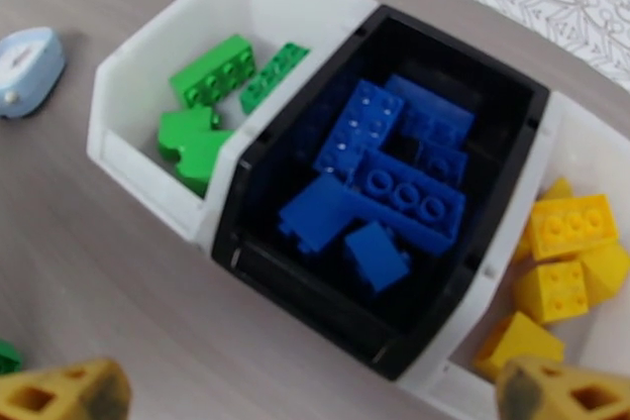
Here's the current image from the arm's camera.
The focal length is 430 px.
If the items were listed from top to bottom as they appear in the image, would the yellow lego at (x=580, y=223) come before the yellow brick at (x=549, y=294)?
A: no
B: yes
B
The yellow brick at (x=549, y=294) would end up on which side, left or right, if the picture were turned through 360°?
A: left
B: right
B
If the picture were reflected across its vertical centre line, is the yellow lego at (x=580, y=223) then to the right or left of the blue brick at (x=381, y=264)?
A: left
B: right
A
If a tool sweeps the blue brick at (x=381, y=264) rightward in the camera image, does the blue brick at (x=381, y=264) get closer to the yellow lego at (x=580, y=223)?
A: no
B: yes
B
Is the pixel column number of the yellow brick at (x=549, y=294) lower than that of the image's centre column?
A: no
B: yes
A
